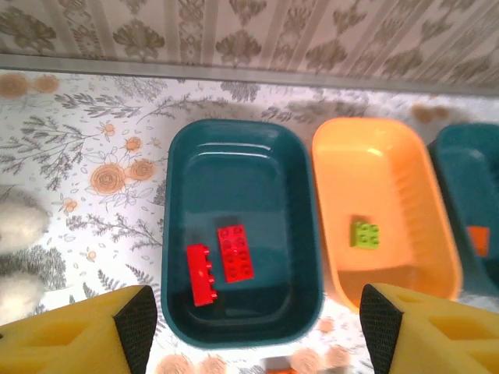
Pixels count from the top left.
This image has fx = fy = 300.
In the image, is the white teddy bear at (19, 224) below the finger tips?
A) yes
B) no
B) no
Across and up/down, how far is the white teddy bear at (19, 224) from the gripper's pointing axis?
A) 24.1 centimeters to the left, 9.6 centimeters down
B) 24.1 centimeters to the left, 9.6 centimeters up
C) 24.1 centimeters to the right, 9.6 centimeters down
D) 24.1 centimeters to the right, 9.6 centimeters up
A) 24.1 centimeters to the left, 9.6 centimeters down
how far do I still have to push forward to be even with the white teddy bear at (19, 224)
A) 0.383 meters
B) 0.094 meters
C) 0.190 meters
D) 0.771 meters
C) 0.190 meters
